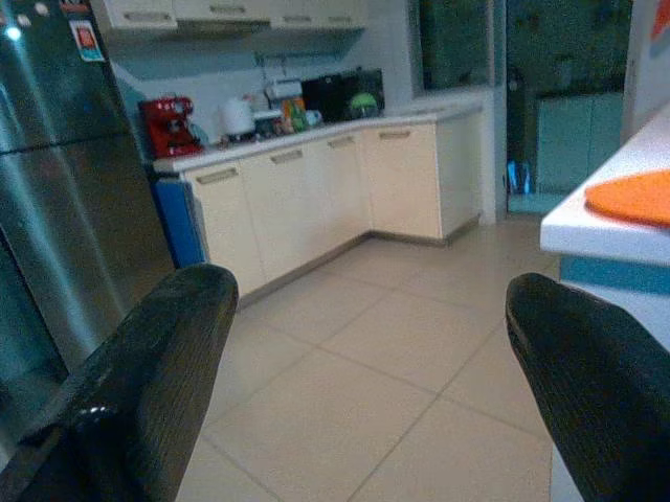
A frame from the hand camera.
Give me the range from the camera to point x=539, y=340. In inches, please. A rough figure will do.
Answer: 3 inches
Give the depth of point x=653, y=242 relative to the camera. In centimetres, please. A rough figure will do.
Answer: 40 centimetres
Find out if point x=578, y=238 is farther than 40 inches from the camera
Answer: no
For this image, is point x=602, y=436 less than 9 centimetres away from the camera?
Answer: yes
